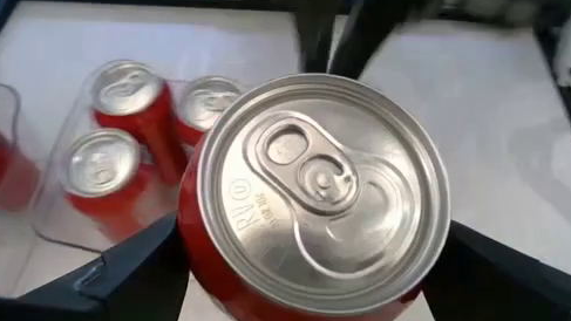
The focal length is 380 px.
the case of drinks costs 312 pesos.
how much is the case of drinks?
it costs 312 pesos.
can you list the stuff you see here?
there are several red cans with silver tops, dark gripper fingers and a white surface.
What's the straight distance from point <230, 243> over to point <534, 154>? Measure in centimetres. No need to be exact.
about 45cm
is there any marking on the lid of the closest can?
yes, there's some small printed text on the silver lid, to the left of the pull tab.
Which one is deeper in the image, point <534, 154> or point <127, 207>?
point <534, 154>
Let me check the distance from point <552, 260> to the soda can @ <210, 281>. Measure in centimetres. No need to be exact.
about 40cm
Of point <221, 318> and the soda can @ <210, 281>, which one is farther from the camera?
point <221, 318>
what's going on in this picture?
a gripper is holding a red can with a silver top up close to the camera, with more red cans sitting on a white surface behind it.
